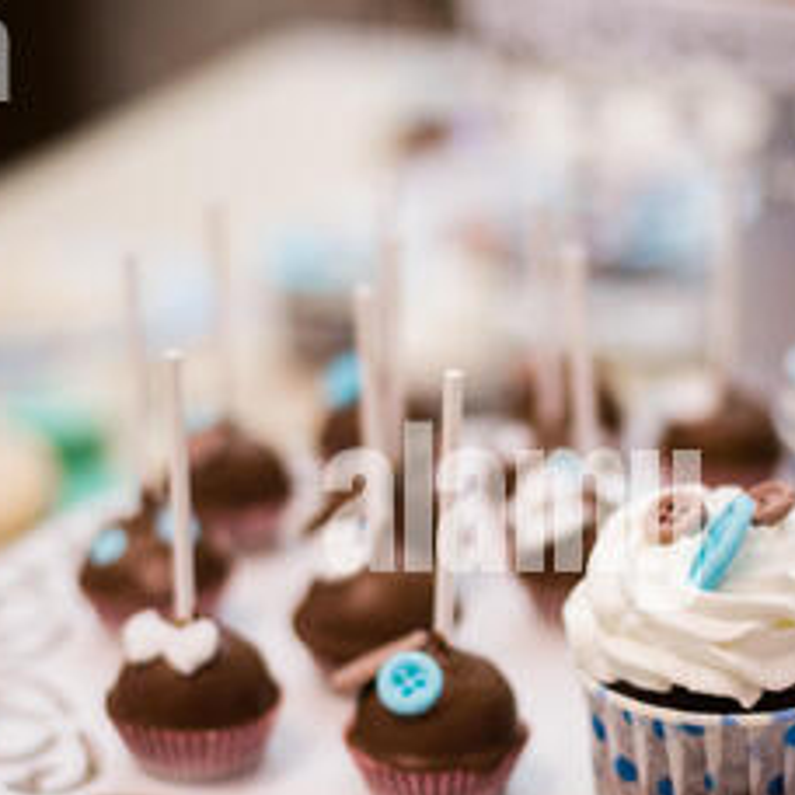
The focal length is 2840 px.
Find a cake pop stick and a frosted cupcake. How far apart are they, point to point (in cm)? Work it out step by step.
Cake pop stick: pixel (371, 413), depth ≈ 71.4 cm
Frosted cupcake: pixel (716, 667), depth ≈ 64.0 cm
Offset across the image ≈ 10.2 cm
Depth offset = 71.4 - 64.0 = 7.4 cm
Distance = √(offset across the image² + depth offset²) = √(10.2² + 7.4²) = 12.6 cm
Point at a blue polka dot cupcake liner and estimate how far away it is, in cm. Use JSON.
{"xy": [716, 772], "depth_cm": 64.6}
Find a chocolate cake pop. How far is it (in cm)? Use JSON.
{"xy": [437, 706], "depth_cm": 66.1}
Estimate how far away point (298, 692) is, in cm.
72.7
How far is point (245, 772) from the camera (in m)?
0.689
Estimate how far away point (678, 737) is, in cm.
64.7
